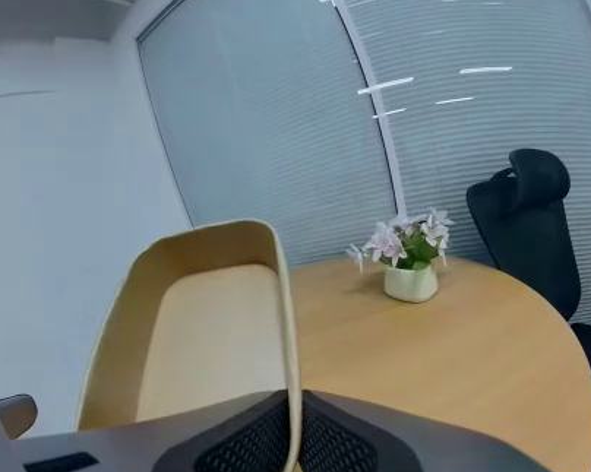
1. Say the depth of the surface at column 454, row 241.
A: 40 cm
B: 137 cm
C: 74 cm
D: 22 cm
C
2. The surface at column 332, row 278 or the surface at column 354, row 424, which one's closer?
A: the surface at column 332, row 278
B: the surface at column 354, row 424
B
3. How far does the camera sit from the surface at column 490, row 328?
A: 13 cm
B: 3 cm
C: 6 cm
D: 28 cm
D
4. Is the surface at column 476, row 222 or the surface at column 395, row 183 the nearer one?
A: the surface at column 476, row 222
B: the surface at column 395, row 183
A
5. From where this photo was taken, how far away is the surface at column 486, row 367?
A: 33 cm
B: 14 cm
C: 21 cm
C
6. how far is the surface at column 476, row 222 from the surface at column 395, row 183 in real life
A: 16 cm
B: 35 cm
B
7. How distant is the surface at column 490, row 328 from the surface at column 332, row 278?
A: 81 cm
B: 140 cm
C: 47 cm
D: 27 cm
C
